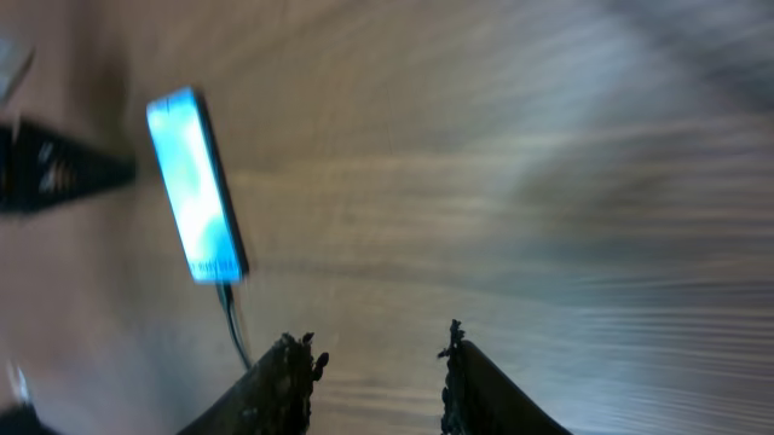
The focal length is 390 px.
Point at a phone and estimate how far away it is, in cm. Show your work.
Location: (178, 120)
Endpoints: (171, 94), (222, 282)
Size in the image = sqrt((222 - 171)**2 + (282 - 94)**2) = 195 px
True size ~ 16.4 cm
Depth = focal length * true size / size in the image = 390 * 16.4 / 195 = 32.8 cm
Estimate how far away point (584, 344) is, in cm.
21.0
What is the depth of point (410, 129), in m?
0.231
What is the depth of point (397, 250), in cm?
25.6
